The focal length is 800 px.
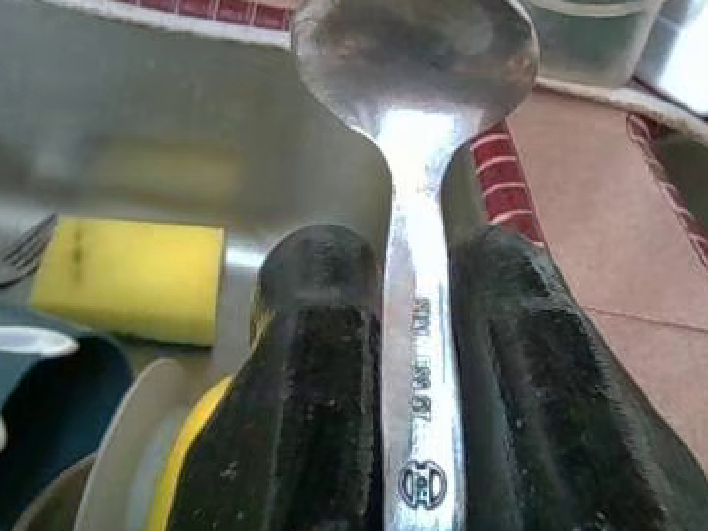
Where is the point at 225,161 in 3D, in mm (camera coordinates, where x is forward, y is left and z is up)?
(432, 71, 58)

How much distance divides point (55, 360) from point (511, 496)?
0.925 ft

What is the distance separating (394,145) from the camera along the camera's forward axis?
0.385 ft

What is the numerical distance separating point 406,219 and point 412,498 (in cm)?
4.2

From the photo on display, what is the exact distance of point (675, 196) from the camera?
0.330 metres

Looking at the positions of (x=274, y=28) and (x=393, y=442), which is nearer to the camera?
(x=393, y=442)

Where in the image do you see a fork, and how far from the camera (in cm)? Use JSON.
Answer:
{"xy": [16, 254], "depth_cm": 43.3}

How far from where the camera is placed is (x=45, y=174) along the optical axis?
0.439 meters

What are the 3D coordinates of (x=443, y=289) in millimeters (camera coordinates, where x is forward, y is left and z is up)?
(93, -10, -3)

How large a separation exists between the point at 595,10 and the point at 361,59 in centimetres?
25.9

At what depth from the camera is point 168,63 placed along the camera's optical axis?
39.6cm

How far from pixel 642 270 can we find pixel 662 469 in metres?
0.233

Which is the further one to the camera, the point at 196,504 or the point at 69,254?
the point at 69,254

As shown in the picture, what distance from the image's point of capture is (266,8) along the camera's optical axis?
1.308 feet

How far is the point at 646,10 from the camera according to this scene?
0.365m

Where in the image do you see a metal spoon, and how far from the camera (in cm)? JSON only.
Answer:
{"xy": [418, 116], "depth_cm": 12.1}

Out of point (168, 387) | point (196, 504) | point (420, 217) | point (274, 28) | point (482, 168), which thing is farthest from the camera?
point (274, 28)

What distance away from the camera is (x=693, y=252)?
0.298m

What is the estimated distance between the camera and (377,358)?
0.077 meters
